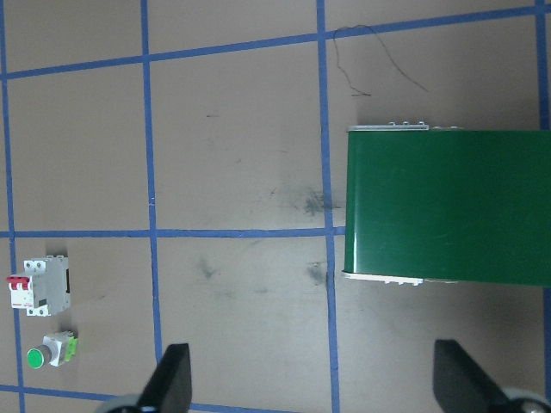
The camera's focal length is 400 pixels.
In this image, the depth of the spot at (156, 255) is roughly 21.6 inches.
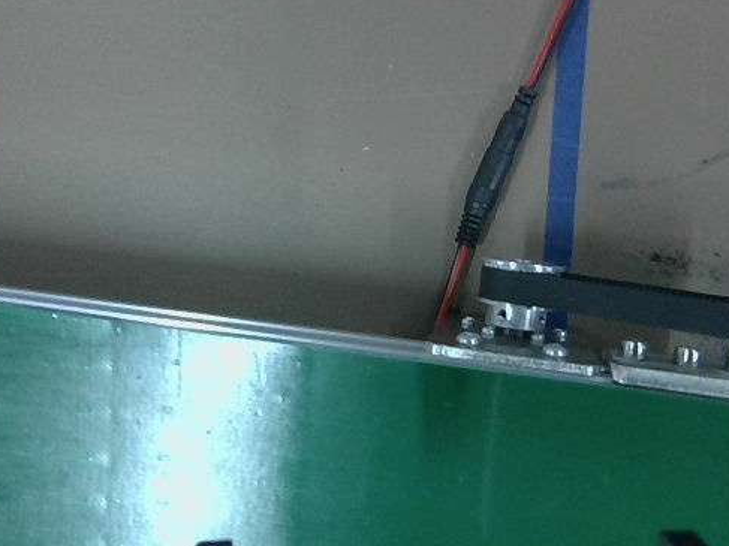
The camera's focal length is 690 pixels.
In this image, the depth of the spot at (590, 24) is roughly 9.6 inches.
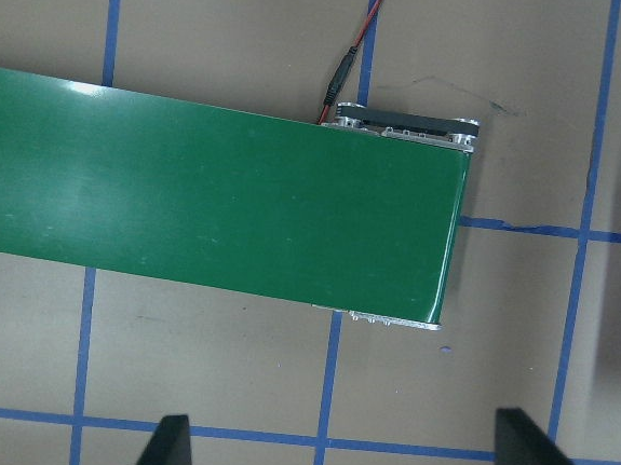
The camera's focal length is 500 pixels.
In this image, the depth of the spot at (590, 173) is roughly 19.8 inches.
